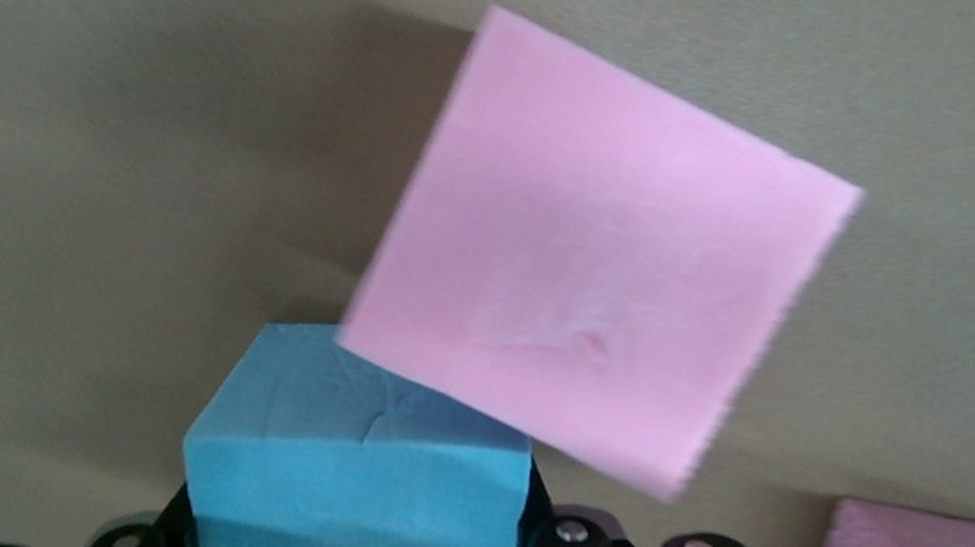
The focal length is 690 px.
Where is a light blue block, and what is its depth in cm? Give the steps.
Location: (357, 498)
Edge pixels: (188, 481), (527, 481)
Size in the image = 527 − 188 = 339 px
True size ≈ 5.7 cm
Depth = focal length × true size / size in the image = 690 × 5.7 / 339 = 11.6 cm
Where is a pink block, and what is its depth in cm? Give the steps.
Location: (596, 254)
Edge pixels: (415, 174), (763, 347)
Size in the image = √((763 − 415)² + (347 − 174)²) = 389 px
True size ≈ 6.1 cm
Depth = focal length × true size / size in the image = 690 × 6.1 / 389 = 10.8 cm
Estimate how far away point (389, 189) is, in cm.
16.5
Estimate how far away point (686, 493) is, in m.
0.176
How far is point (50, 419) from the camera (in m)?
0.182
